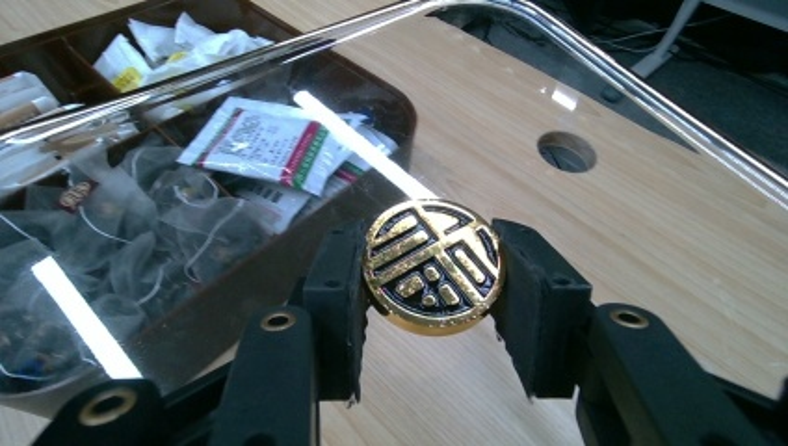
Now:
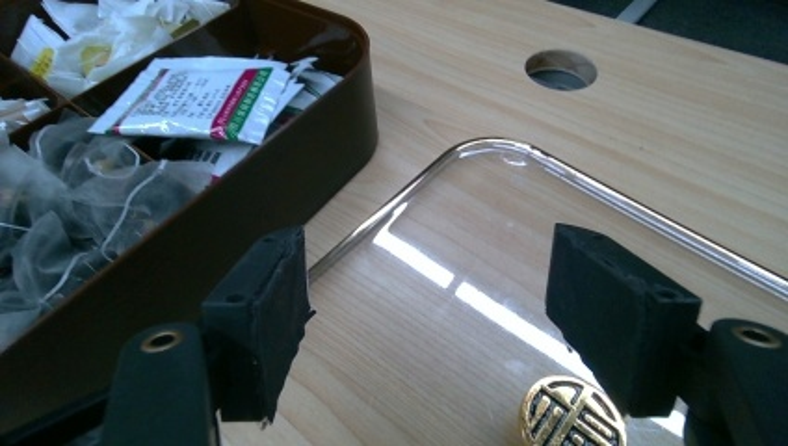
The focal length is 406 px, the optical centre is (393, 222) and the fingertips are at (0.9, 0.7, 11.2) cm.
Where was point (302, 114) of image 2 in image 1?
[362, 175]
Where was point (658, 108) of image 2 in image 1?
[642, 201]
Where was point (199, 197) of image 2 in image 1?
[277, 238]
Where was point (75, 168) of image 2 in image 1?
[162, 191]
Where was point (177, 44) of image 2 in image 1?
[249, 86]
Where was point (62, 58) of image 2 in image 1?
[149, 83]
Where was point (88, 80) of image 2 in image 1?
[171, 108]
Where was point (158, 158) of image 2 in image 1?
[235, 196]
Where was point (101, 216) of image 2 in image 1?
[184, 238]
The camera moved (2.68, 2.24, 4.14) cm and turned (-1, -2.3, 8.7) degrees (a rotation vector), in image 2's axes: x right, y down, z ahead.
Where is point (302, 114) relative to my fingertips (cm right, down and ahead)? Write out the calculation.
In image 1: (362, 175)
Lens distortion: small
Corrected for the turn = (362, 175) rotated by (1, 2.3, -8.7) degrees = (371, 172)
Shift in x = 371 - 302 = 69 px
Pixels from centre = 371 - 393 = -22 px
Depth = (focal length × move right - pixels from centre × move ahead) / shift = (406 × 2.68 - (-22) × 4.14) / 69 = (1088.08 - (-91.08)) / 69 = 1179.16 / 69 = 17.1 cm
Right of the camera = (x - centre x) × depth / focal length = (302 - 393) × 17.1 / 406 = -3.8 cm
Down from the camera = (y - centre y) × depth / focal length = (114 - 222) × 17.1 / 406 = -4.5 cm
Offset = (right, down, depth) - fingertips = (-3.8, -4.5, 17.1) - (0.9, 0.7, 11.2) = (-4.7, -5.2, 5.9) cm
If I closed now, would that point be between the fingertips? no
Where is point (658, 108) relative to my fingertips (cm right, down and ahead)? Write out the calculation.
In image 1: (642, 201)
Lens distortion: small
Corrected for the turn = (642, 201) rotated by (1, 2.3, -8.7) degrees = (659, 154)
Shift in y = 154 - 108 = 46 px
Pixels from centre = 154 - 222 = -68 px
Depth = (focal length × move down - pixels from centre × move ahead) / shift = (406 × 2.24 - (-68) × 4.14) / 46 = (909.44 - (-281.52)) / 46 = 1190.96 / 46 = 25.9 cm
Right of the camera ≈ 17.2 cm
Down from the camera ≈ -7.4 cm
Offset = (right, down, depth) - fingertips = (17.2, -7.4, 25.9) - (0.9, 0.7, 11.2) = (16.3, -8.1, 14.7) cm
If I closed now, would that point be between the fingertips? no
